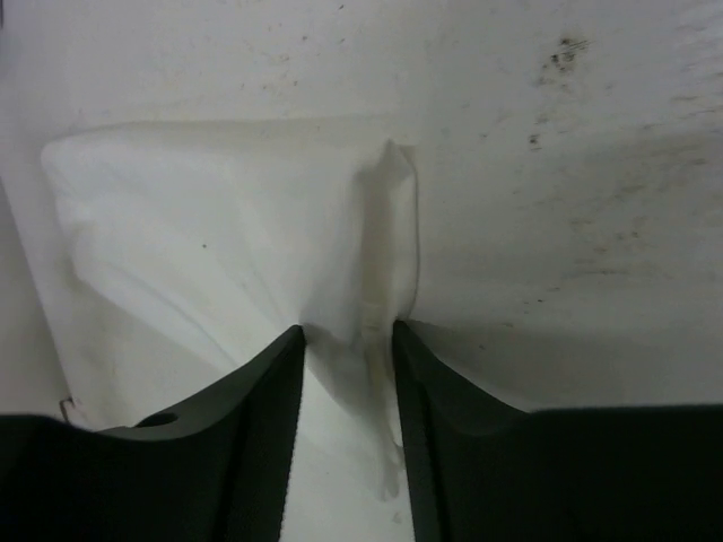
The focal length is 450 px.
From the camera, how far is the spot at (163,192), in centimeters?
22.6
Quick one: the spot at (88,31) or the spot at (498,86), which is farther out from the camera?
spot at (88,31)
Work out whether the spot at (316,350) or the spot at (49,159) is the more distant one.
spot at (49,159)
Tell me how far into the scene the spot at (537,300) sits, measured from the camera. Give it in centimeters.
11.5
